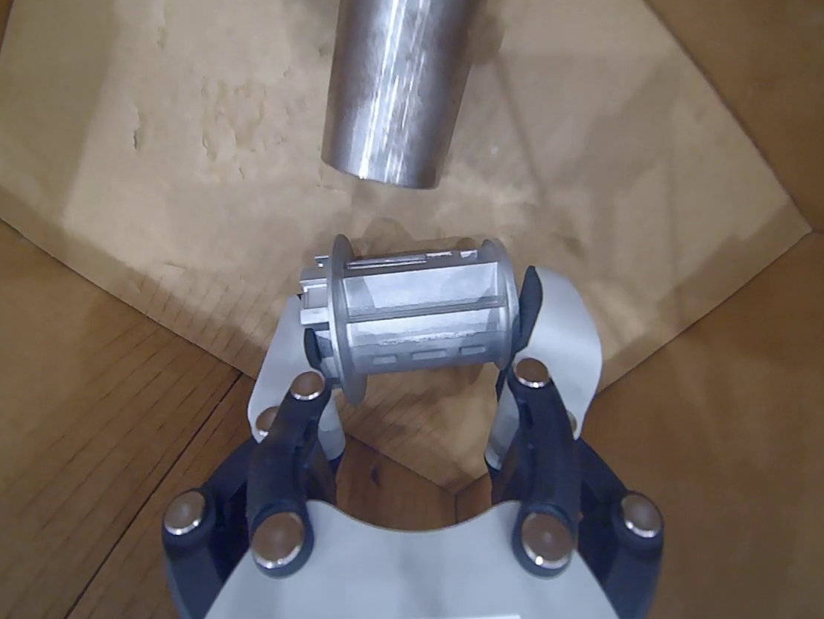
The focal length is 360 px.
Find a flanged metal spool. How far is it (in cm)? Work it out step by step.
Location: (410, 301)
Opposite edges: (305, 329), (514, 284)
Size in pixels = sqrt((514 - 305)^2 + (329 - 284)^2) = 214 px
True size ≈ 6.1 cm
Distance from the camera = focal length * true size / size in pixels = 360 * 6.1 / 214 = 10.3 cm
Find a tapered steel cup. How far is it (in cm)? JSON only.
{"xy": [398, 71], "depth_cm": 9.1}
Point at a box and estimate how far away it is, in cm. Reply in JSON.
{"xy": [708, 33], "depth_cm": 9.3}
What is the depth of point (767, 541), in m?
0.095
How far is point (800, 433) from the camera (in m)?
0.104
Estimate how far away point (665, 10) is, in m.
0.100
